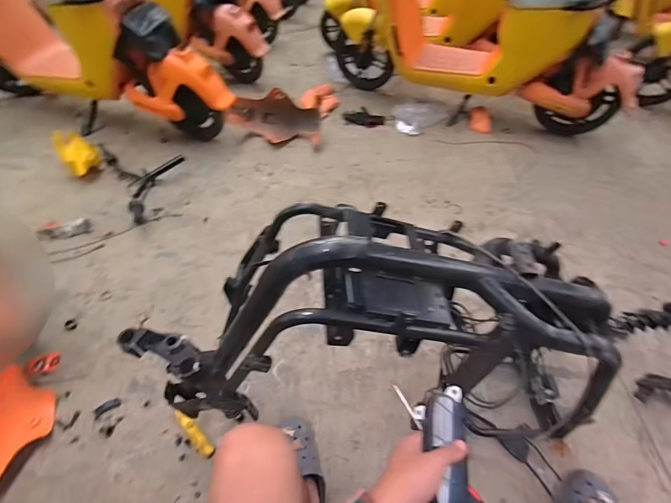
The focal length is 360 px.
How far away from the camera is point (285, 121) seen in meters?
1.81

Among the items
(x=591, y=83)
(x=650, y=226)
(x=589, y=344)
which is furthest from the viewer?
(x=591, y=83)

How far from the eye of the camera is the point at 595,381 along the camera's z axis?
60.3 cm

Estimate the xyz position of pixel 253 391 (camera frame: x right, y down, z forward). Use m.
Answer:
(-0.206, 0.353, 0.898)

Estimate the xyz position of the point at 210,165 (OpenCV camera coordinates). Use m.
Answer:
(-0.552, -0.377, 1.618)

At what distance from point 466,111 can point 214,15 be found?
4.653 ft

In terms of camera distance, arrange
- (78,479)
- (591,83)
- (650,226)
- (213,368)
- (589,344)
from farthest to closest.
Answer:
(591,83) → (650,226) → (78,479) → (213,368) → (589,344)

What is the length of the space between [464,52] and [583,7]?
0.51 m

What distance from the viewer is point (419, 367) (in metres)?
0.93

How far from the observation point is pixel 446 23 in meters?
2.27

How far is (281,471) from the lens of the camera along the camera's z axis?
388 mm

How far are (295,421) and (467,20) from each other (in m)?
2.42

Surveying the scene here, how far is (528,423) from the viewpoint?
857 mm

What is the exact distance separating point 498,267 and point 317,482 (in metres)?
0.54

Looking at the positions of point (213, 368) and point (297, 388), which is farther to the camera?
point (297, 388)

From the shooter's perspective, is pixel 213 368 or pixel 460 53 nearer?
pixel 213 368

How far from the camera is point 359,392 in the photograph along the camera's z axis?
2.969ft

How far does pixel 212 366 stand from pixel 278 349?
351 mm

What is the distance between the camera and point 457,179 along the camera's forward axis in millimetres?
1608

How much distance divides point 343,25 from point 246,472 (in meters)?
2.18

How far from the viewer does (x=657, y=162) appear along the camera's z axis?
170.4 centimetres

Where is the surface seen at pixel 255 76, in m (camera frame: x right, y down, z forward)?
(-0.477, -1.042, 2.214)
